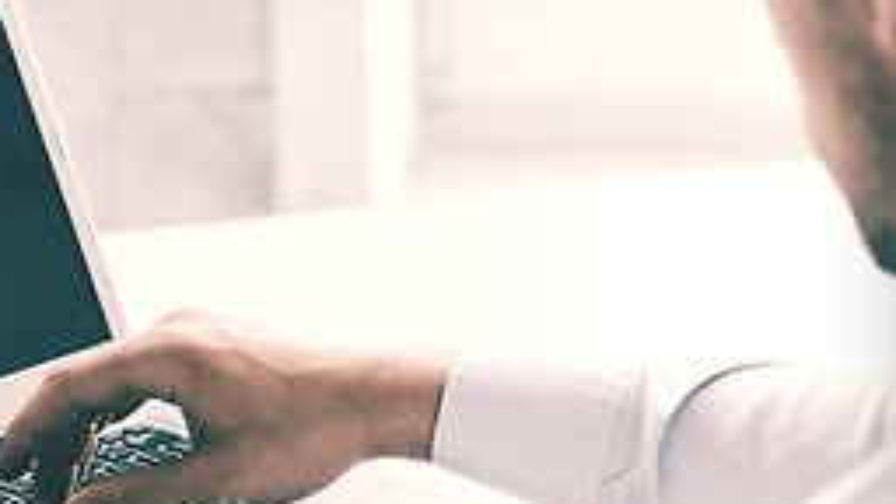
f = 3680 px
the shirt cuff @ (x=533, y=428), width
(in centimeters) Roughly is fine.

That'd be about 7 cm.

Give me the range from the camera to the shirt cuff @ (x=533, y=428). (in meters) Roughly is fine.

1.55 m.

